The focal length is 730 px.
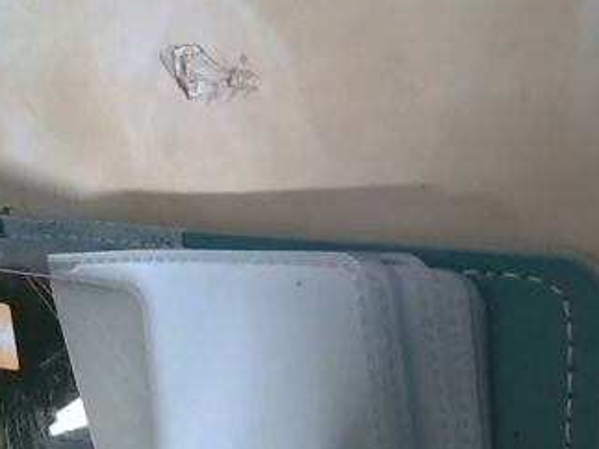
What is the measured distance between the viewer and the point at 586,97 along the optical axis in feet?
0.239

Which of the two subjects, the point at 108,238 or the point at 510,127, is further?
the point at 108,238

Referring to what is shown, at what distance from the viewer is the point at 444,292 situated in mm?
81

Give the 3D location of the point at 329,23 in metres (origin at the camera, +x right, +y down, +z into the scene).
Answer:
(0.004, -0.024, 0.089)

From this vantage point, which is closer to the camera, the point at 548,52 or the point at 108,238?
the point at 548,52

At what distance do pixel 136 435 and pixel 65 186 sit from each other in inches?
1.67

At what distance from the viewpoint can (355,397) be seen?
3.34 inches

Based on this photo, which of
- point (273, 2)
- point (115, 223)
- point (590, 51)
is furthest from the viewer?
point (115, 223)

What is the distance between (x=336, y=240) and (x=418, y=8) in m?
0.030

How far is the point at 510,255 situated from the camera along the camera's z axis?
0.080m

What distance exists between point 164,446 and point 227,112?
0.049 m

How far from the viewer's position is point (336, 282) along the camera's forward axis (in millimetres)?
83

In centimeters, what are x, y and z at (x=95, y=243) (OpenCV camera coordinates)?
(-3.2, 0.3, 11.8)

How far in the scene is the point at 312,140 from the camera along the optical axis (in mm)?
93

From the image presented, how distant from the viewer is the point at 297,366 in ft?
0.292

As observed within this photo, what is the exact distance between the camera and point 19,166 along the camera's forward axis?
129mm

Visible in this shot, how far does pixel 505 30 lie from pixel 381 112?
0.017 metres

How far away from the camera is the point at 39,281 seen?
0.108 meters

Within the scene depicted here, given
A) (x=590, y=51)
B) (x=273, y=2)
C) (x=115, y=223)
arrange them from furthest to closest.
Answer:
(x=115, y=223) > (x=273, y=2) > (x=590, y=51)

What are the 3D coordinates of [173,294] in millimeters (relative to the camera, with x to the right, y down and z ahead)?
(-17, 9, 99)

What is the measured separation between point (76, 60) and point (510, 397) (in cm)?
8.0

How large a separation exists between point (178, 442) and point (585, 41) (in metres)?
0.075
